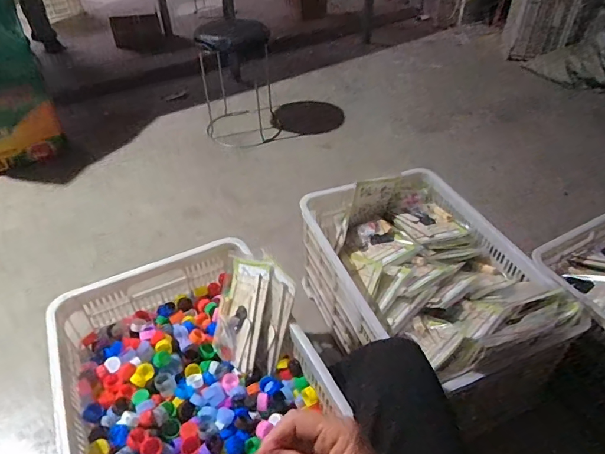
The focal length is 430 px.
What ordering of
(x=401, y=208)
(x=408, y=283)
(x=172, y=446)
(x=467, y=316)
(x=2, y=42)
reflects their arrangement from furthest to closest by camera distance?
(x=2, y=42) > (x=401, y=208) > (x=408, y=283) > (x=467, y=316) > (x=172, y=446)

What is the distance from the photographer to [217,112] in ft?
6.69

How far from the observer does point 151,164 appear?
180.7 centimetres

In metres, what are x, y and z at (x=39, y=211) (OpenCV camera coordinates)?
(-0.915, -0.057, 1.537)

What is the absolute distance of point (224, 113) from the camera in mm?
2030

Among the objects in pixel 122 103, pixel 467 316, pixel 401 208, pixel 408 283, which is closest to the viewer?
pixel 467 316

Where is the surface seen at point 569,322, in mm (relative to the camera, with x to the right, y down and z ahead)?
(539, 193, 859)

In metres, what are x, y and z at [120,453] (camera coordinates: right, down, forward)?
(-0.302, 0.376, 0.743)

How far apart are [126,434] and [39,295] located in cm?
67.6

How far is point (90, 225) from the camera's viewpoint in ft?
4.94

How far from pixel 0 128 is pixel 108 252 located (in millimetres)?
724

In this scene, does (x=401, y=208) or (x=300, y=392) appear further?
(x=401, y=208)

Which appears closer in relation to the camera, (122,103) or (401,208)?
(401,208)

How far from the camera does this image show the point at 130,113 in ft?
6.58

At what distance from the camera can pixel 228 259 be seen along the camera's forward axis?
988 millimetres

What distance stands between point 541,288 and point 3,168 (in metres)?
1.86

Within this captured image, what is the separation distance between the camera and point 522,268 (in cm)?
96.6

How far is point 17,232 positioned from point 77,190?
0.28 meters

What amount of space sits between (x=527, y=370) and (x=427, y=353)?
0.34 m

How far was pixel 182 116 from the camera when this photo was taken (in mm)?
2071

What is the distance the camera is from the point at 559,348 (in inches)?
36.38

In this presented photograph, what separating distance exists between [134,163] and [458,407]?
1.49 meters

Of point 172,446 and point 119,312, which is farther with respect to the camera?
point 119,312
